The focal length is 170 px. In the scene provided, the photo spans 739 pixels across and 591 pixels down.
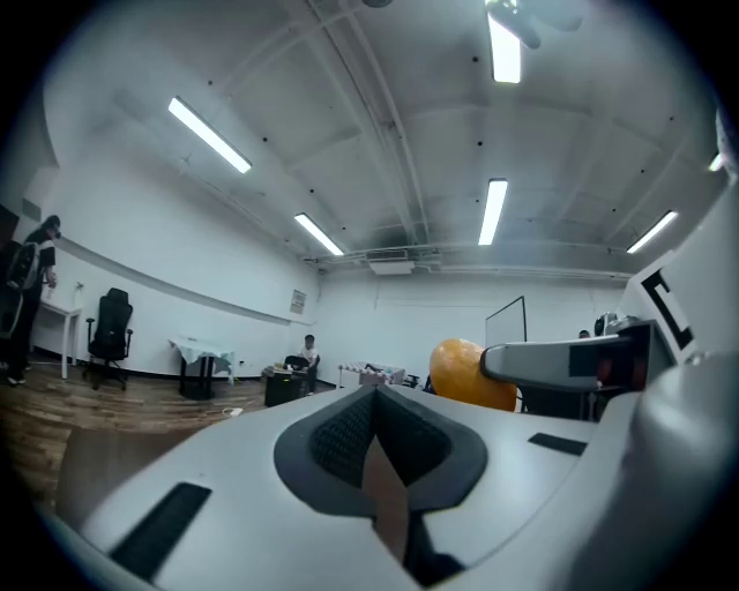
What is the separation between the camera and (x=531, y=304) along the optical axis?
2913mm

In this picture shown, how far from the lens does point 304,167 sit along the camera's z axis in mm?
2214

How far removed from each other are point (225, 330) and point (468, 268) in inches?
185.36

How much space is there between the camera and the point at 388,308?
411.8 centimetres

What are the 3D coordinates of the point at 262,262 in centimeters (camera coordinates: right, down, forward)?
(-235.2, -71.5, 333.6)

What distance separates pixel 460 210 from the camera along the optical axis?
2800mm

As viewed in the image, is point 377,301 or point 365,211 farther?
point 377,301

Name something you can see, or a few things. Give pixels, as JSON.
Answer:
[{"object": "food", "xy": [464, 372]}]

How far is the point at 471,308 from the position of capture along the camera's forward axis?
3.414 meters

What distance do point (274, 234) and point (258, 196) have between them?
87.4cm

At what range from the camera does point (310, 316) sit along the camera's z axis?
4.706 metres

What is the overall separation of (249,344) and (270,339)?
1.692ft

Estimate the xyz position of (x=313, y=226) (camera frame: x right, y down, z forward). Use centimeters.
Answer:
(-96.0, -112.3, 263.5)

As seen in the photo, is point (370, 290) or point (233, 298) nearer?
point (233, 298)

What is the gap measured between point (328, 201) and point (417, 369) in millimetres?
3807

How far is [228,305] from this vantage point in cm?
270.8

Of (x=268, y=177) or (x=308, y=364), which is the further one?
(x=308, y=364)

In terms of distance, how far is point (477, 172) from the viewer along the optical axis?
6.645 ft
